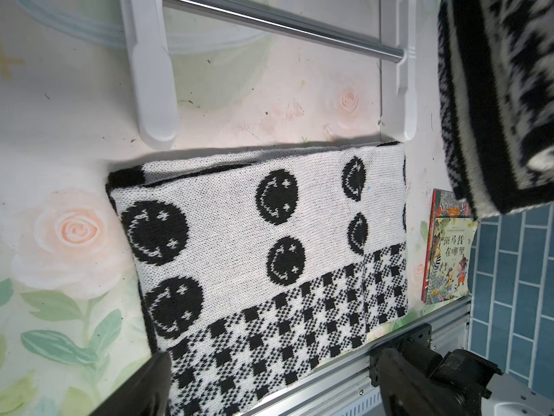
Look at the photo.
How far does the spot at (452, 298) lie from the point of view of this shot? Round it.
The spot at (452, 298) sits about 60 centimetres away.
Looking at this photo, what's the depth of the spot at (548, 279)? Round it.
Depth: 51 centimetres.
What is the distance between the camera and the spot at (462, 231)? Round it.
I'd estimate 58 centimetres.
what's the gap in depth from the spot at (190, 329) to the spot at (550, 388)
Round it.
27 centimetres more distance.
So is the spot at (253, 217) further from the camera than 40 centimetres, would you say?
no
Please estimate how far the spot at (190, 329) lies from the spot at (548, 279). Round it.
I'd say 75 centimetres.
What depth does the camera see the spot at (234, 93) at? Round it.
Its depth is about 27 centimetres.
